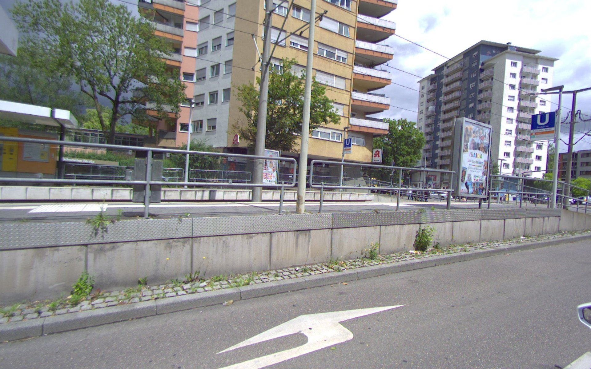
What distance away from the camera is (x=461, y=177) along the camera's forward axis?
24.8ft

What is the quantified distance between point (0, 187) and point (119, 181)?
9.29 meters

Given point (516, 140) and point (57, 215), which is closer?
point (57, 215)

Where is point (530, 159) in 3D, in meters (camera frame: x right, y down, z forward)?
(60.50, -6.79, 78.72)

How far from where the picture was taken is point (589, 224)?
479 inches

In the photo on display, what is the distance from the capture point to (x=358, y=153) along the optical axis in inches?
1357

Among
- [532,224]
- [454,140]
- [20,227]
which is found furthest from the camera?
[532,224]

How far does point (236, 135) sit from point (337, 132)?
11.3 metres

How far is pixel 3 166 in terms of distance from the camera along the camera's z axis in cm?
1118

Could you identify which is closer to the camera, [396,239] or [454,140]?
[396,239]

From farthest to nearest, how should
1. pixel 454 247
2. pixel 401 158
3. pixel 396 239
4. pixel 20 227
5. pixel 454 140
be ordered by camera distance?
pixel 401 158 → pixel 454 140 → pixel 454 247 → pixel 396 239 → pixel 20 227

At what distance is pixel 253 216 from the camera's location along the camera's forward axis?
4.58 metres

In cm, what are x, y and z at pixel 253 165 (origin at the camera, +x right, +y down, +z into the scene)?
(-154, -69, 1049)

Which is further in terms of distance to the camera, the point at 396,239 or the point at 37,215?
the point at 396,239

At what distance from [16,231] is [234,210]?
260 cm

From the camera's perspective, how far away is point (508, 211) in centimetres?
872

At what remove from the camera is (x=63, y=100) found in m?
28.4

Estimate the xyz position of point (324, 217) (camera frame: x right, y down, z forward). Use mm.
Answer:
(459, 514, 5273)

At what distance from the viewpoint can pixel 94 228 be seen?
3581 mm

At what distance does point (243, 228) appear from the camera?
14.9ft

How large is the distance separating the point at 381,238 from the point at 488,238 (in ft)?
12.7

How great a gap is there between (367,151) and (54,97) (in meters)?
31.6

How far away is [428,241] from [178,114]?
33014 millimetres
